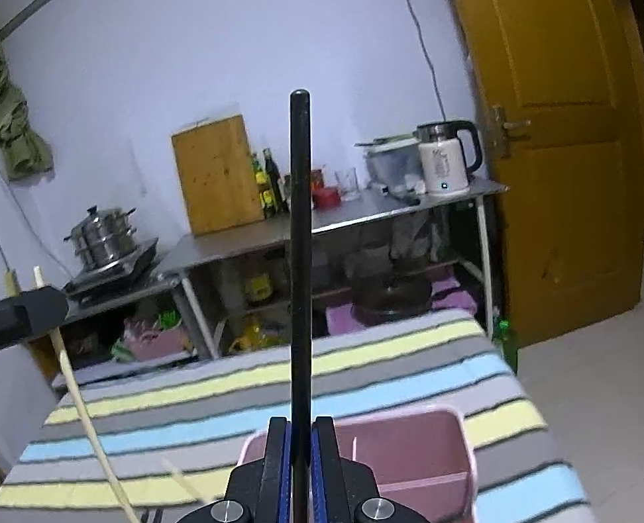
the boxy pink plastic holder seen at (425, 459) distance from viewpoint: 0.8 feet
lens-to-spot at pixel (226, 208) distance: 5.3 feet
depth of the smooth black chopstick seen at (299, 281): 0.3 feet
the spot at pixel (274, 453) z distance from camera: 0.3 feet
